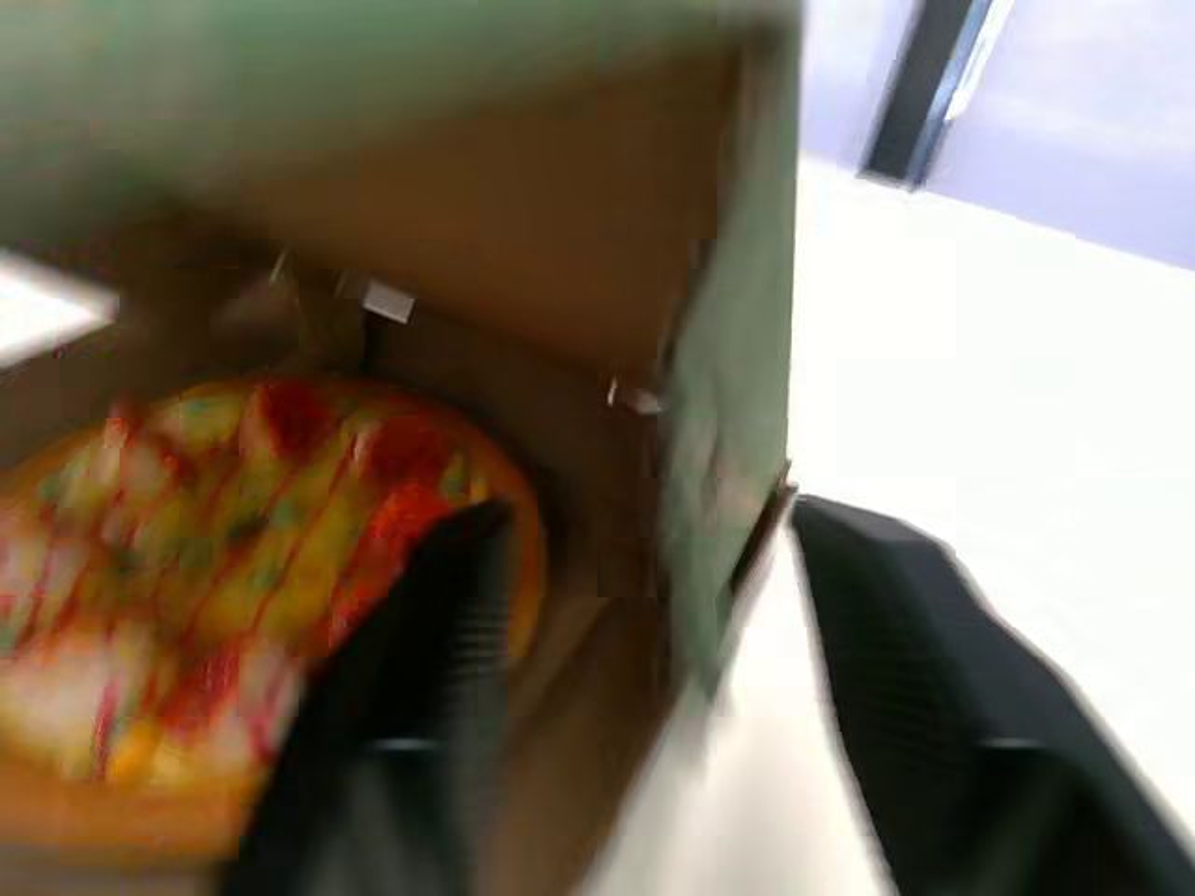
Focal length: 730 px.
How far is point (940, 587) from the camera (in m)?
0.07
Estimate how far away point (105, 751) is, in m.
0.16
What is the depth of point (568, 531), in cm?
23.3
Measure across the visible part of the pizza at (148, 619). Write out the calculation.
Actual span ≈ 12.5 cm
Opposite edges: (35, 759), (339, 385)
Span in pixels = √((339 − 35)² + (759 − 385)²) = 482 px
